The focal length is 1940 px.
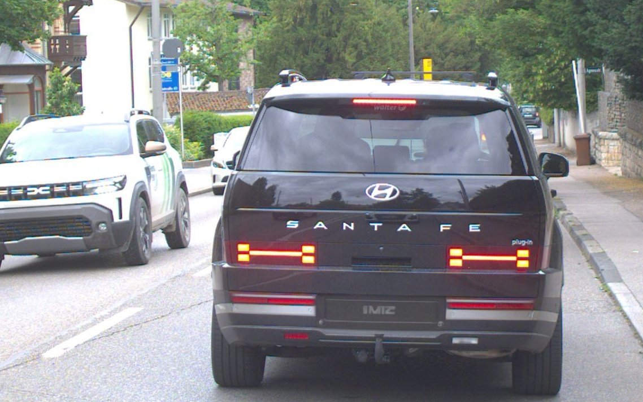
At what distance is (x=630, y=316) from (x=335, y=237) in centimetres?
620

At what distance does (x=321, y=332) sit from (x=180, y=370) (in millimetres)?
2379

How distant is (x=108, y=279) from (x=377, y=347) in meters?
9.23

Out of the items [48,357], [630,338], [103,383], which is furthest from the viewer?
[630,338]

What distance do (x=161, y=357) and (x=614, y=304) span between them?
4.98m

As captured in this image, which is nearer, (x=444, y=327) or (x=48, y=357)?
(x=444, y=327)

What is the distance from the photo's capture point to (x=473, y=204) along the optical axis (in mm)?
9471

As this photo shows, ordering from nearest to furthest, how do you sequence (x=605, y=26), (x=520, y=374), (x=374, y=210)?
(x=374, y=210) → (x=520, y=374) → (x=605, y=26)

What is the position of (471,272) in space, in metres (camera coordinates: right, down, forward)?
(0.73, 0.35, 9.52)

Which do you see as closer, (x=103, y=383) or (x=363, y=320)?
(x=363, y=320)

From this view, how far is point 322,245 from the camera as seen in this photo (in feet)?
31.2

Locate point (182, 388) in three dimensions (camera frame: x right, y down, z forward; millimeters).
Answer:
(-792, 1059, 11068)

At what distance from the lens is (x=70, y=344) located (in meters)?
12.8

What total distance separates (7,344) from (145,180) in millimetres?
7125

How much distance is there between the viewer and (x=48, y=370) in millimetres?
11747

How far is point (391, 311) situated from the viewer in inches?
373

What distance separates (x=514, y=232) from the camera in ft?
31.0

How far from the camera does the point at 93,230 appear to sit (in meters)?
19.7

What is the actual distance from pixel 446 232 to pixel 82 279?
9.64 meters

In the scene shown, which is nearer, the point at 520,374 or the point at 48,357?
the point at 520,374

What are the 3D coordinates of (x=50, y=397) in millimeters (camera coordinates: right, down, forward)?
(-1475, 1057, 10523)

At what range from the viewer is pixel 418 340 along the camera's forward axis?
9478 millimetres

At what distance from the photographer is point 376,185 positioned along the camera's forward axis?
9.51 metres
